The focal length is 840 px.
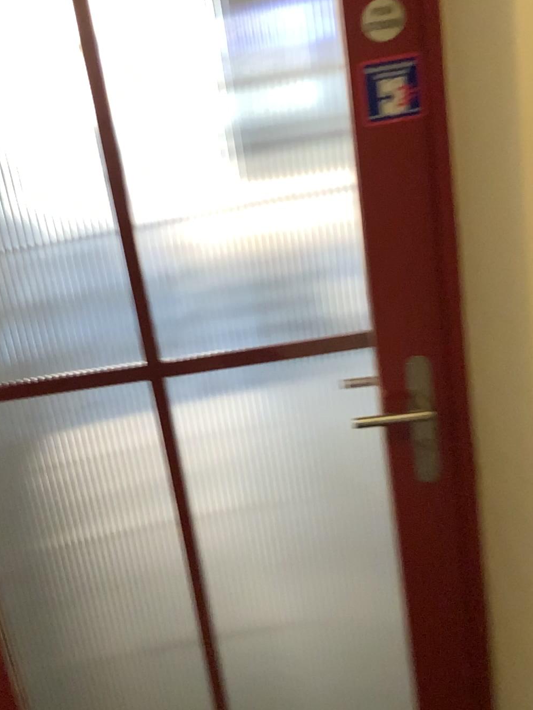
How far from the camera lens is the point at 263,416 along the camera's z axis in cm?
315

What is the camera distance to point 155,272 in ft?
4.62

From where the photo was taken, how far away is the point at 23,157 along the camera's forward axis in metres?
1.31

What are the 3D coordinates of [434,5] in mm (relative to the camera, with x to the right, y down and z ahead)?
(240, -498, 1192)

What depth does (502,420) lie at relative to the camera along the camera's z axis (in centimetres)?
117

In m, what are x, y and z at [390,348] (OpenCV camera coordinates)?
(0.20, -0.01, 1.38)

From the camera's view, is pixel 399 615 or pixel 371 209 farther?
pixel 399 615

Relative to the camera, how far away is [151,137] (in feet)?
4.29

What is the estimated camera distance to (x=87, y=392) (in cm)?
162

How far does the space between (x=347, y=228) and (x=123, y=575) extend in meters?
1.76

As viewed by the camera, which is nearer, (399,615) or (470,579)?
(470,579)

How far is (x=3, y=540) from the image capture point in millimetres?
2676

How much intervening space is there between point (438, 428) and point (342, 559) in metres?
1.44

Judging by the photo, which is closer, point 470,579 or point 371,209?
point 371,209

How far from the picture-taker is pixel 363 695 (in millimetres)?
2200

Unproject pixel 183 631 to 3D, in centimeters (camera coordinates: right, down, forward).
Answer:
(-25, 83, 253)

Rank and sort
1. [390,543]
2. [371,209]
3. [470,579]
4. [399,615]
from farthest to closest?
[390,543] > [399,615] > [470,579] > [371,209]

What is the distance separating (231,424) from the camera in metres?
3.16

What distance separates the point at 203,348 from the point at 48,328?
27 cm

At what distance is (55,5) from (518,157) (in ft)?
2.39

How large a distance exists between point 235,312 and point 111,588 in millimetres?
1615

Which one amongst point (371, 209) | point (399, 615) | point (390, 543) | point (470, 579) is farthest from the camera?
point (390, 543)

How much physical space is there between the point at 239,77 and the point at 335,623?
170 cm
